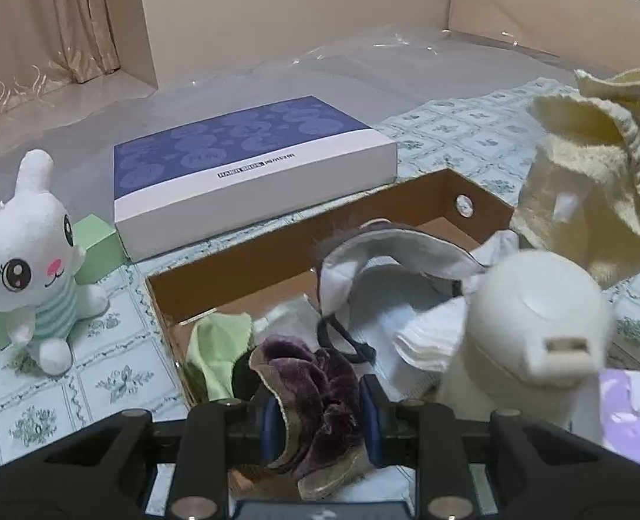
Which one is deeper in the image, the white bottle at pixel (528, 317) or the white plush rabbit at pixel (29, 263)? white plush rabbit
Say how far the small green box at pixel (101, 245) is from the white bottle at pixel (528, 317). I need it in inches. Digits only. 17.6
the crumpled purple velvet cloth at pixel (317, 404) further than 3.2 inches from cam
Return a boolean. True
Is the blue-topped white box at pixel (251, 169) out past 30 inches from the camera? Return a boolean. False
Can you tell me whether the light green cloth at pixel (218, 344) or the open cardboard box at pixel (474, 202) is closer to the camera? light green cloth
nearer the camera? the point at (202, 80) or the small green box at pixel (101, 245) small green box at pixel (101, 245)
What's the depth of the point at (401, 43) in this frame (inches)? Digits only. 51.0
